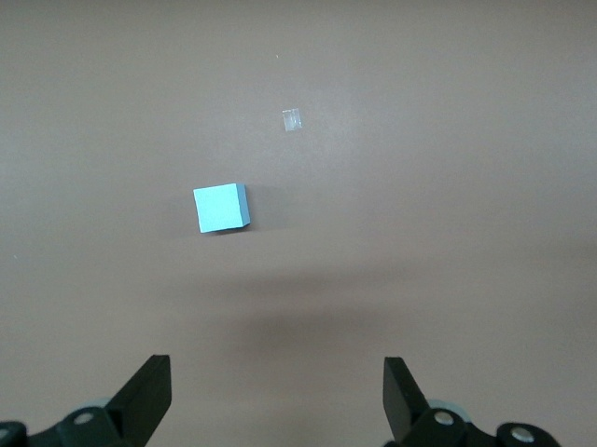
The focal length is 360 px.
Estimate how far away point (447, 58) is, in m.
0.523
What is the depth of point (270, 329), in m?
0.567
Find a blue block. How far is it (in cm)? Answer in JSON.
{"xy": [222, 206], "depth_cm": 49.6}
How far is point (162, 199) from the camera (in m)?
0.550
